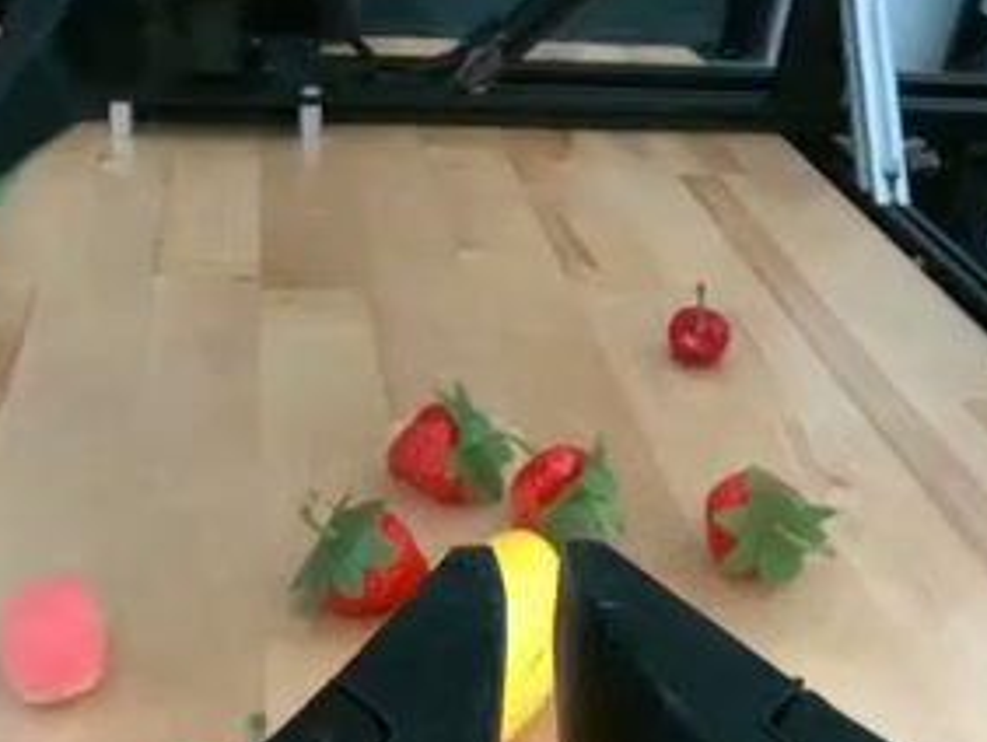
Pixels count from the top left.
Is the pink ball at (54, 621) narrow enough for a parallel gripper with a 12 mm stroke?
A: Yes
B: No
Answer:
B
Must the pink ball at (54, 621) go left or right to be in the horizontal centre of the picture?
A: right
B: left
Answer:
A
